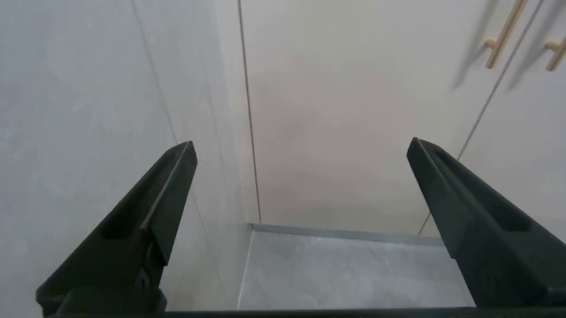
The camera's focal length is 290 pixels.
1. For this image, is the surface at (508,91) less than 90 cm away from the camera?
yes
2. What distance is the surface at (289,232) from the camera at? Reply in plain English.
From where the picture was taken, the surface at (289,232) is about 88.5 cm away.
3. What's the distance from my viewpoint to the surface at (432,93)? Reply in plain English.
The surface at (432,93) sits 57.0 cm from the camera.
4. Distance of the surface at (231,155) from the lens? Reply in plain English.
The camera sees the surface at (231,155) at a depth of 66.1 cm.
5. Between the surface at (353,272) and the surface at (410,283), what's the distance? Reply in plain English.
Between the surface at (353,272) and the surface at (410,283), the distance is 15.3 cm.
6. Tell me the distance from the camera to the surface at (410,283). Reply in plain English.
Along the camera's viewing axis, the surface at (410,283) is 77.1 cm out.
